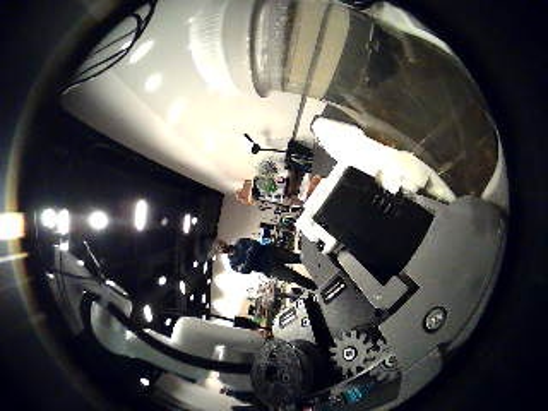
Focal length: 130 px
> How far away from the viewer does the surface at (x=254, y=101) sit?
2.5 feet.
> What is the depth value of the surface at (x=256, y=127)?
Approximately 3.4 feet.
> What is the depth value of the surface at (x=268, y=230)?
Close to 17.7 feet.
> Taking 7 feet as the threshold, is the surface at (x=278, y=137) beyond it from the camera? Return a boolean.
false
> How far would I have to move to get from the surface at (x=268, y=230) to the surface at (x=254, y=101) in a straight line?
I'd say 16.4 feet.
